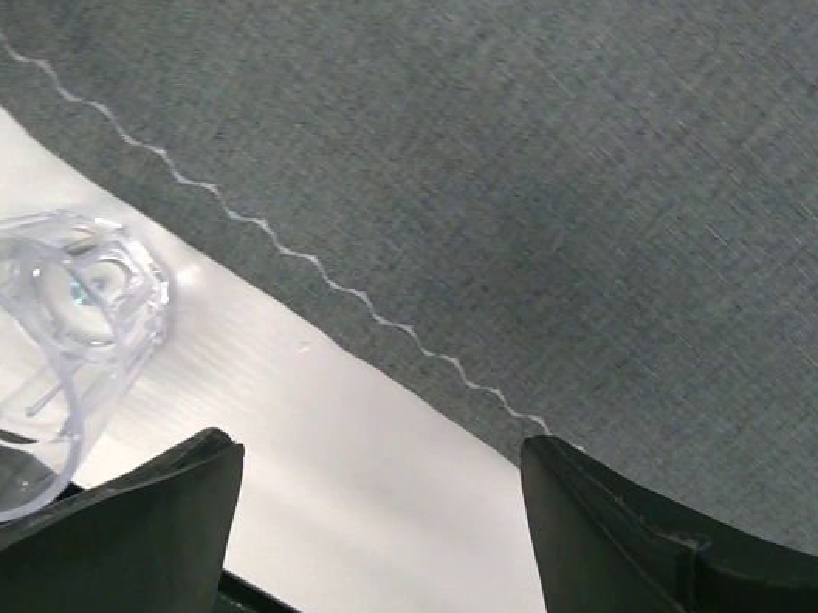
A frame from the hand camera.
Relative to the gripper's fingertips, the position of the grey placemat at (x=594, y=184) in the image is higher.
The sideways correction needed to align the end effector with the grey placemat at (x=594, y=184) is 2.9 inches to the right.
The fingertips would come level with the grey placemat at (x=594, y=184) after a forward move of 4.1 inches.
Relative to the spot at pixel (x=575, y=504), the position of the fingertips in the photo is higher.
